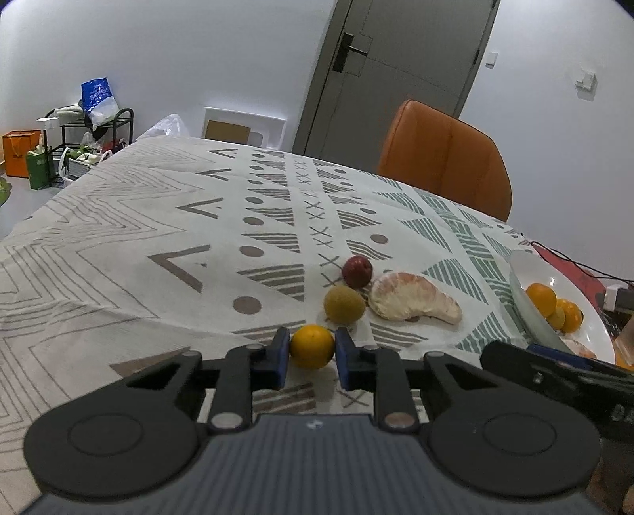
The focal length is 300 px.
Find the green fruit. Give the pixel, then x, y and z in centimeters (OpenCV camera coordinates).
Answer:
(344, 305), at (1.9, 2.6, 19.0)

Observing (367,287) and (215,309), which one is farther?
(367,287)

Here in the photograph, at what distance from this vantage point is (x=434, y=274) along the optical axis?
0.895 ft

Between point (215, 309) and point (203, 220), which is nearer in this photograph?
point (215, 309)

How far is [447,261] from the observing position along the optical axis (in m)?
0.302

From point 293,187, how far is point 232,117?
1350 mm

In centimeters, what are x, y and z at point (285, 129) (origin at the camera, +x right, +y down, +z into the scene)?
(-16.0, -74.9, 150.2)

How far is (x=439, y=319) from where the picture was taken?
0.732 feet

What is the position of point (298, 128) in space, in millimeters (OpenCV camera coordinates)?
(-88, -756, 1505)

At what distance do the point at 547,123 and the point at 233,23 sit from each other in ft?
5.123

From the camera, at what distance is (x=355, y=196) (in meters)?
0.368

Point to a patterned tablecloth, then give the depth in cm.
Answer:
[167,222], 22.4 cm

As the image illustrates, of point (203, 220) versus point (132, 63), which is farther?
point (132, 63)

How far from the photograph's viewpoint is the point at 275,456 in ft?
0.159

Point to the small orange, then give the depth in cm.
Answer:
[312,346], 12.9 cm

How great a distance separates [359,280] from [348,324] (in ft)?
0.134

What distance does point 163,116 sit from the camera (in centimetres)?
137.4

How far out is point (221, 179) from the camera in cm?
31.2

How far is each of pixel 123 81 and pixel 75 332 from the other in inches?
71.80

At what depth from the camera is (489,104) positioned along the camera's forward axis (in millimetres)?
1196
